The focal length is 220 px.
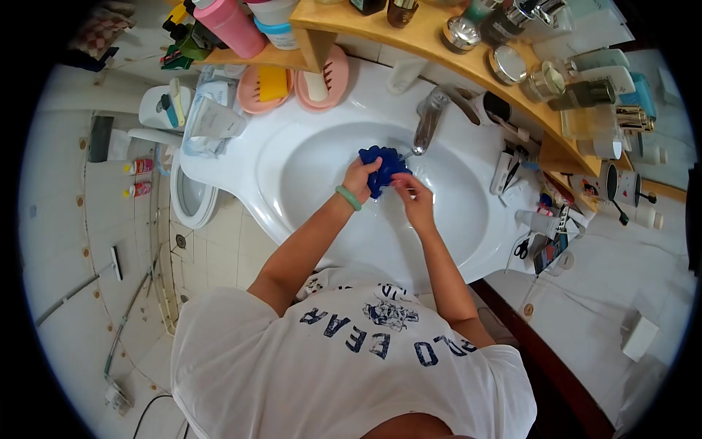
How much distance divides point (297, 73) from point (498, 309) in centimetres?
103.5

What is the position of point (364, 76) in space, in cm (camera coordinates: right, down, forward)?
(0.7, -32.3, 43.4)

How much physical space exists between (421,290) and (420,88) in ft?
1.71

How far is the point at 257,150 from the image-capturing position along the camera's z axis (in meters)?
0.47

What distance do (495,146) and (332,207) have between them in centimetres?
43.3

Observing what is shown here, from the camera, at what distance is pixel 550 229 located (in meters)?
0.39

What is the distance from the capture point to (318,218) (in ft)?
1.35

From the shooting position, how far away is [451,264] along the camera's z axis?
16.61 inches

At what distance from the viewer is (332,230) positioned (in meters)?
0.42

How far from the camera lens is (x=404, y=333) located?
0.809ft

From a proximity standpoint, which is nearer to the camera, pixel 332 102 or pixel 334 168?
pixel 332 102

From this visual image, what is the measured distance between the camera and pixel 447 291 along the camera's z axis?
0.39 m

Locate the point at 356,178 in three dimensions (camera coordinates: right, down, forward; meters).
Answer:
(-0.009, -0.079, 0.434)

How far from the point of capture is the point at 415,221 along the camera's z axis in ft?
1.42

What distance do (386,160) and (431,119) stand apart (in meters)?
0.14

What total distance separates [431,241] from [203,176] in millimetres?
573

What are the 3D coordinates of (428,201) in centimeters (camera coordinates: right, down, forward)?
(13.5, -3.6, 43.9)

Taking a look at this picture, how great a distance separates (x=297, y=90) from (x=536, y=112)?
44.0 centimetres

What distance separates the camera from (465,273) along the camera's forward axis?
1.962 ft
